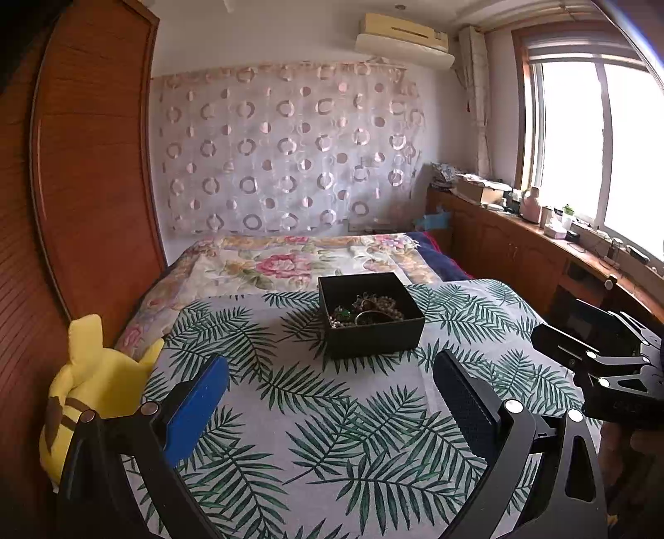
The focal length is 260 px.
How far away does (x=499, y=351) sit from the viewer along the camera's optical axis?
32.3cm

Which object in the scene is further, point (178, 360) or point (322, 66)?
point (322, 66)

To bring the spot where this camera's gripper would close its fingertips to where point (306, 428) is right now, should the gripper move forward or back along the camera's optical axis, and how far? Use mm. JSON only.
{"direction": "forward", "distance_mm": 108}

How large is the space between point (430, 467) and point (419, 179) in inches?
91.56

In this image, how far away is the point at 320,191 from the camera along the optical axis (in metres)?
2.041

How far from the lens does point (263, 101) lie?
1.583 m

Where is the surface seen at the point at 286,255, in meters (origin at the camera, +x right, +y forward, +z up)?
(-0.235, 1.308, 0.140)

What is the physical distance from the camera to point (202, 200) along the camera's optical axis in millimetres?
1872

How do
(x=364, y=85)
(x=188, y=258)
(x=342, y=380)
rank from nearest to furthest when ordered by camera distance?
(x=342, y=380)
(x=188, y=258)
(x=364, y=85)

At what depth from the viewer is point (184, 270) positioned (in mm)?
1054

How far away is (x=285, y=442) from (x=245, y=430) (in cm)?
4.6

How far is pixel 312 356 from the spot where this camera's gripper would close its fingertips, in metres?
0.214

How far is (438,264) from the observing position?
1229mm

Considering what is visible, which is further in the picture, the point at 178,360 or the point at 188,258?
the point at 188,258

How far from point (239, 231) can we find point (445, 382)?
2.203 m

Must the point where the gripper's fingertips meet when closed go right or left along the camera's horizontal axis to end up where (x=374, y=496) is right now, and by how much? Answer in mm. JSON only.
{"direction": "right", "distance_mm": 40}

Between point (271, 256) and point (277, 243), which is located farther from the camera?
point (277, 243)

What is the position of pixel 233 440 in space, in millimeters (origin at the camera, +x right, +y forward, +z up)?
(-102, 216, -166)

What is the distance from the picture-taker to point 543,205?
1179mm

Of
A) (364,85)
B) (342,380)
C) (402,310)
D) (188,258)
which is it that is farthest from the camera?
(364,85)

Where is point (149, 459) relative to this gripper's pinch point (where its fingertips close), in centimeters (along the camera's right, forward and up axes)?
(-4.9, -8.8, -1.3)

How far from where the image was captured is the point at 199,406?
8.2cm

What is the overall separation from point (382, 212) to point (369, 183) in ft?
0.923

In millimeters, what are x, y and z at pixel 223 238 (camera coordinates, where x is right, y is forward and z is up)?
(-625, 1371, 255)

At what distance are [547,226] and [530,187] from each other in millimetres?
647

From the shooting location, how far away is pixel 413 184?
6.913 feet

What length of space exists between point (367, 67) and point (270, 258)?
1.789m
